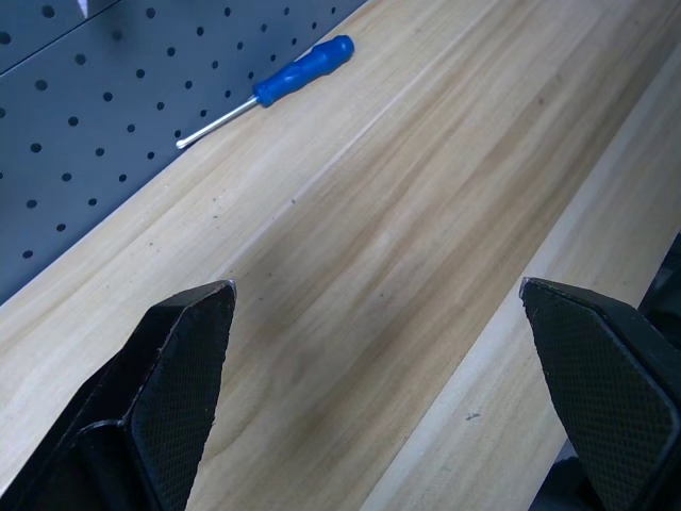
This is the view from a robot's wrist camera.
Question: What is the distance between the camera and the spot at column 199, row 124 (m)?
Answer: around 0.303 m

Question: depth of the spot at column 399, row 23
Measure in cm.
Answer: around 35.0 cm

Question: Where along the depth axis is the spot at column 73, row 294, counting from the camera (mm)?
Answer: around 253 mm

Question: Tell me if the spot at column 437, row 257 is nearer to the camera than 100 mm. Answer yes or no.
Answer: no

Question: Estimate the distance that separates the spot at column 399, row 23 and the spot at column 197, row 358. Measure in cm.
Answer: around 35.4 cm

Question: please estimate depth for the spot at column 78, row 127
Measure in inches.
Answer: around 9.4 in

